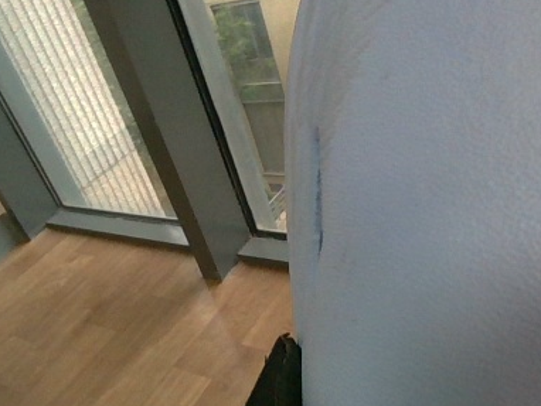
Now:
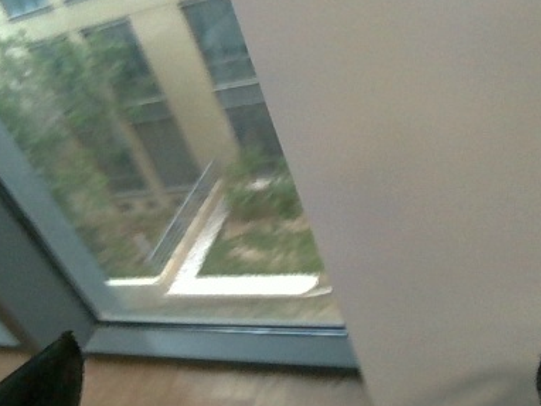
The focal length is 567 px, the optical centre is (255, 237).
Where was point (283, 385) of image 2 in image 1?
hidden
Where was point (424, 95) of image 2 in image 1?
out of view
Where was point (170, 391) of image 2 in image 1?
hidden
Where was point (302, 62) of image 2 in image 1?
out of view
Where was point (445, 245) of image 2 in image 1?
out of view
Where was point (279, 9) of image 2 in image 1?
out of view
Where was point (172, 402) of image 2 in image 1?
hidden
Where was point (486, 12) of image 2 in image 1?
out of view
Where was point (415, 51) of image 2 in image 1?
out of view
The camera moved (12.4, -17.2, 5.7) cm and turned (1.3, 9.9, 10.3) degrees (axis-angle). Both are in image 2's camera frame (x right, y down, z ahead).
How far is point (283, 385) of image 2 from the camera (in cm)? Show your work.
In image 1: hidden, so can't triangulate
Depth by eye: about 115.2 cm
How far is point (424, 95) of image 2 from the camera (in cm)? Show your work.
In image 1: out of view, so can't triangulate
Depth by eye: about 34.6 cm
